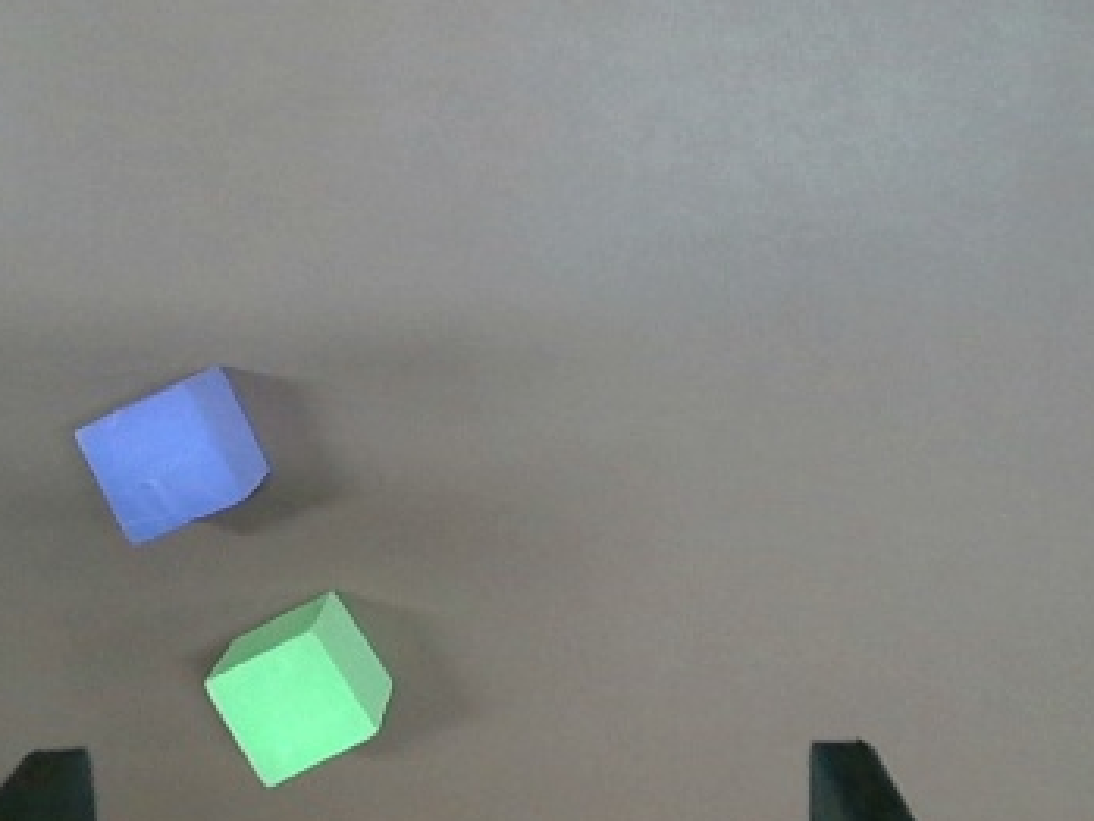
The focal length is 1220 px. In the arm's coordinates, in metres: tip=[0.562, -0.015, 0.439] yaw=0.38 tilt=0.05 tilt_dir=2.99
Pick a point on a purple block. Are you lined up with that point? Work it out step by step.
Purple block: at (177, 455)
Where the gripper would land: (548, 360)
Gap right in the image ~ -0.168 m
Gap up in the image ~ -0.034 m
Image right, in the arm's axes = (cos(yaw), sin(yaw)) = (cos(0.38), sin(0.38)) = (0.929, 0.371)
Image up, in the arm's axes = (-sin(yaw), cos(yaw)) = (-0.371, 0.929)
Move = gap right * image right + gap up * image up = -0.168 * (0.929, 0.371) + (-0.034) * (-0.371, 0.929) = (-0.143, -0.094) m
New position = tip + move = (0.562, -0.015) + (-0.143, -0.094) = (0.419, -0.109) m
Length of the move = sqrt((-0.143)**2 + (-0.094)**2) = 0.171 m
Lined up (within 0.02 m)? 0.171 >= 0.02, so no
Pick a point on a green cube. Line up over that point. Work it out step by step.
Green cube: at (302, 687)
Where the gripper would land: (548, 360)
Gap right in the image ~ -0.114 m
Gap up in the image ~ -0.144 m
Image right, in the arm's axes = (cos(yaw), sin(yaw)) = (cos(0.38), sin(0.38)) = (0.929, 0.371)
Image up, in the arm's axes = (-sin(yaw), cos(yaw)) = (-0.371, 0.929)
Move = gap right * image right + gap up * image up = -0.114 * (0.929, 0.371) + (-0.144) * (-0.371, 0.929) = (-0.052, -0.176) m
New position = tip + move = (0.562, -0.015) + (-0.052, -0.176) = (0.510, -0.191) m
Length of the move = sqrt((-0.052)**2 + (-0.176)**2) = 0.184 m
Lined up before the move (within 0.02 m)? 0.184 >= 0.02, so no
